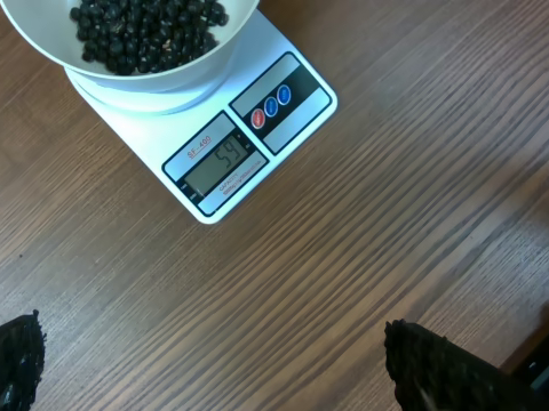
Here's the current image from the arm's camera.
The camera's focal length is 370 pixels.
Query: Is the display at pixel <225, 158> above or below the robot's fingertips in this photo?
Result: The display at pixel <225, 158> appears above the robot's fingertips in the photo.
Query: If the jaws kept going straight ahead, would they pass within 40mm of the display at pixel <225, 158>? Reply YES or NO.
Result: YES
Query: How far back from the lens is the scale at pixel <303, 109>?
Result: In this image, the depth of the scale at pixel <303, 109> is roughly 299mm.
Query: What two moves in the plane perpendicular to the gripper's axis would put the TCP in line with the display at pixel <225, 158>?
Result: The in-plane displacement from the gripper axis to the display at pixel <225, 158> amounts to 1mm to the right and 22mm down.
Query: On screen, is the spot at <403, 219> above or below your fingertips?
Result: In the photo, the spot at <403, 219> is above the fingertips.
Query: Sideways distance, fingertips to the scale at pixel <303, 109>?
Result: Taken left-right from the claw, the scale at pixel <303, 109> is located 63mm to the right.
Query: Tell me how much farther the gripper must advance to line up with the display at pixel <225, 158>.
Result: To be level with the display at pixel <225, 158>, the gripper must still advance 210mm.
